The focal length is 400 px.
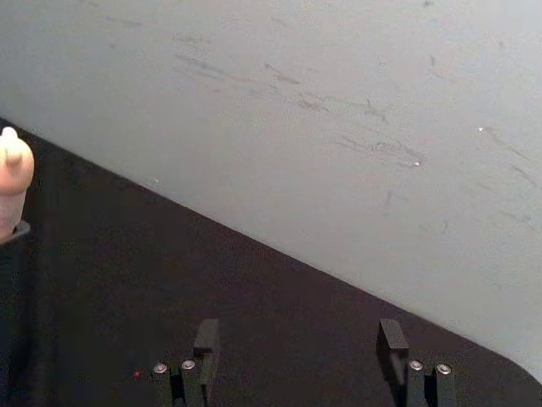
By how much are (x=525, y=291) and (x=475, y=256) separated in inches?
2.43

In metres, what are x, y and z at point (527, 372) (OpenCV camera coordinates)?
(0.266, 0.175, 0.396)

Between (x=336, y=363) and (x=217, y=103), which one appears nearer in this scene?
(x=336, y=363)

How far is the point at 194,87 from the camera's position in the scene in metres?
0.421

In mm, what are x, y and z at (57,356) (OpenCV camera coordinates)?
(-147, 106, 273)

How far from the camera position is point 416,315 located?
43.2 centimetres

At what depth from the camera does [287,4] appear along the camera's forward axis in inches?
14.37

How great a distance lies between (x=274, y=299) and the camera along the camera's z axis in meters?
0.376

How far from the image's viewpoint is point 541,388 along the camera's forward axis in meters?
0.384

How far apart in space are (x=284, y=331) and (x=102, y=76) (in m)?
0.343

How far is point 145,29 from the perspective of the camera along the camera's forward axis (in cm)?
41.6

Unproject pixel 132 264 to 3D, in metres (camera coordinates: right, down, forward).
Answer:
(-0.125, 0.055, 0.357)

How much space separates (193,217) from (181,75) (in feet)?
0.503

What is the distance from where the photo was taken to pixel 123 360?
285 mm

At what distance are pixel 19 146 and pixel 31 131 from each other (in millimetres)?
428

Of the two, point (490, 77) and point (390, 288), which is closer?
point (490, 77)

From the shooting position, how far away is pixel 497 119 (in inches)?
13.53

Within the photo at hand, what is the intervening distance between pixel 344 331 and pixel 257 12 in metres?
0.315

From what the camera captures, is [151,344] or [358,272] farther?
[358,272]

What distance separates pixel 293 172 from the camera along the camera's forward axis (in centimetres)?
42.0

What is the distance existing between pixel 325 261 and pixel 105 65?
33.0cm
